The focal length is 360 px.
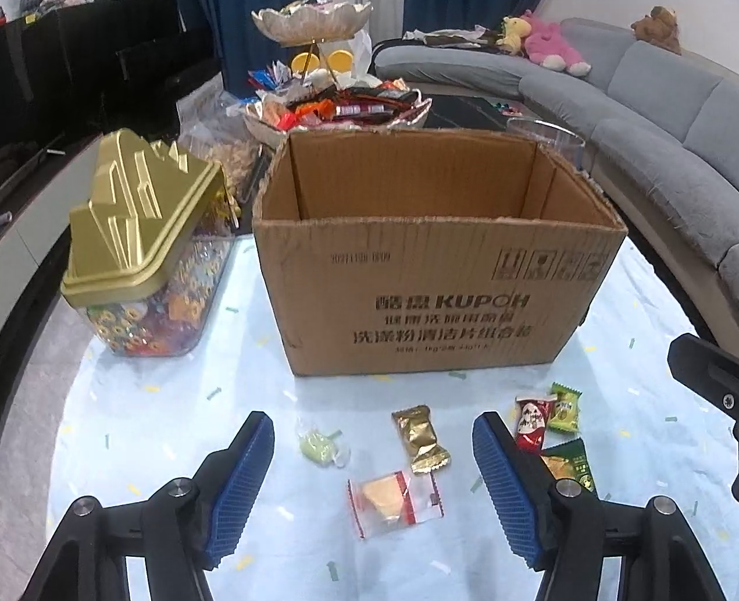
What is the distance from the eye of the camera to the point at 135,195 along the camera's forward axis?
0.25 meters

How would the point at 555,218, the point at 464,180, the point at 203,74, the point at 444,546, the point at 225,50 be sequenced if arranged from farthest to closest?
the point at 225,50, the point at 203,74, the point at 464,180, the point at 555,218, the point at 444,546

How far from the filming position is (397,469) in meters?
0.23

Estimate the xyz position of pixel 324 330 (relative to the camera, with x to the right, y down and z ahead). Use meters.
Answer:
(-0.030, 0.020, 0.241)

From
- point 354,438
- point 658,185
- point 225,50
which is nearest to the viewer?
point 354,438

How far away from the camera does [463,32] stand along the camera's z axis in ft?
5.78

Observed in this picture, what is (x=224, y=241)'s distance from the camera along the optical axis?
0.39 metres

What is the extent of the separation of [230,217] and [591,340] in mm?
436

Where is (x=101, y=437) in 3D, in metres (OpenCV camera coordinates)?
(-0.244, 0.118, 0.239)

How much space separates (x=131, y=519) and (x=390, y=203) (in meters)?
0.32

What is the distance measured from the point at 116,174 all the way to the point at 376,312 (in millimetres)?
251

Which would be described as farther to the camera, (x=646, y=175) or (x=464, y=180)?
(x=646, y=175)

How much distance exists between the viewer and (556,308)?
0.23 metres

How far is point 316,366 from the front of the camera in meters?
0.28

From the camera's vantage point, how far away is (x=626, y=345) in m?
0.30

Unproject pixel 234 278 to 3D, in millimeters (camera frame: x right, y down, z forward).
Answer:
(-148, -25, 374)

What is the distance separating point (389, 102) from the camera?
17.38 inches

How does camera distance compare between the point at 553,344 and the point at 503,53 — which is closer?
the point at 553,344

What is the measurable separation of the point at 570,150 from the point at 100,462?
55.0 centimetres

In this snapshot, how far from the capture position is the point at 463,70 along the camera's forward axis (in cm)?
151.3

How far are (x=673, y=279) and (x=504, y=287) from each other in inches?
43.91

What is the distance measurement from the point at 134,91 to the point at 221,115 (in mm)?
1334

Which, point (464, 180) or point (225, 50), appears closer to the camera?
point (464, 180)
